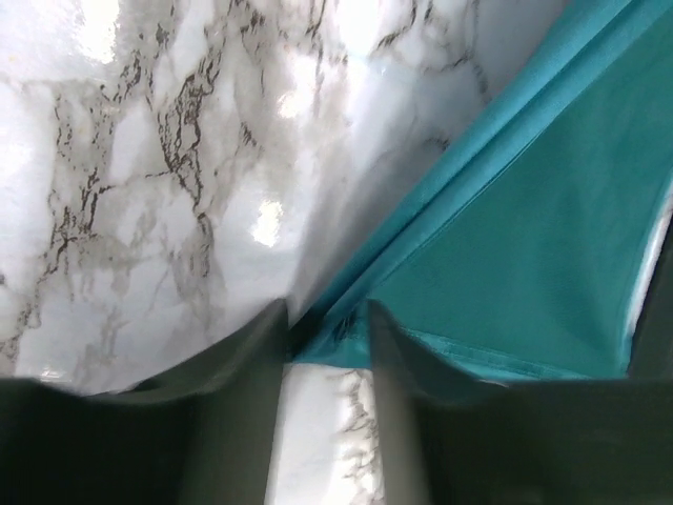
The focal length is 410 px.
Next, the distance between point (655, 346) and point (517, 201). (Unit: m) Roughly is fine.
0.20 m
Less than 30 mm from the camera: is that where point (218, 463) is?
No
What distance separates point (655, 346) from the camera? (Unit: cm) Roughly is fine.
30 cm
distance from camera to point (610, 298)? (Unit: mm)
254 mm
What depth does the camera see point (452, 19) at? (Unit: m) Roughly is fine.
0.16 m
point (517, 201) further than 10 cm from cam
Yes
